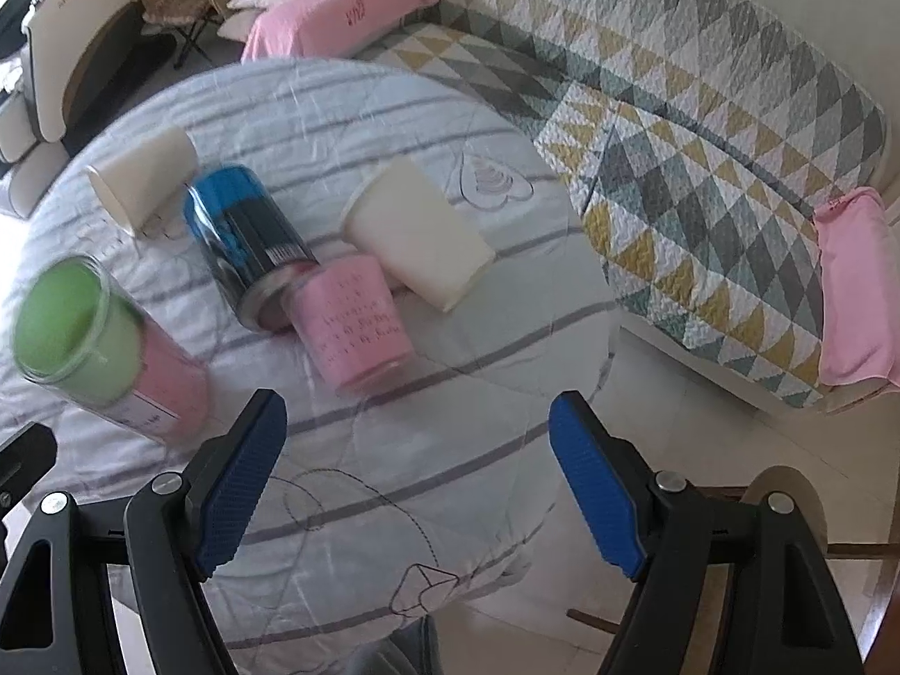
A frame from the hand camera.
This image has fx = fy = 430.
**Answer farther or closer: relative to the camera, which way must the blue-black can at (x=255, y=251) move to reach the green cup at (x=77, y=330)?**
Closer

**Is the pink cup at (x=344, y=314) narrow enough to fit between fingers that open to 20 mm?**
No

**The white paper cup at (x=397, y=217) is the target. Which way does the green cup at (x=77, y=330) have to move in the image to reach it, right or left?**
Right

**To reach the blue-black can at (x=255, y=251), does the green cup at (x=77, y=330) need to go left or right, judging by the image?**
Right

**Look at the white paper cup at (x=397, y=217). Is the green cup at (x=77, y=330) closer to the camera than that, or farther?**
Closer

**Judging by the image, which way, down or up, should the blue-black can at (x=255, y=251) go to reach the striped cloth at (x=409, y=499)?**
Down

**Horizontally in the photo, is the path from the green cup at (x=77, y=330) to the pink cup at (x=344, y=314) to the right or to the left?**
Right

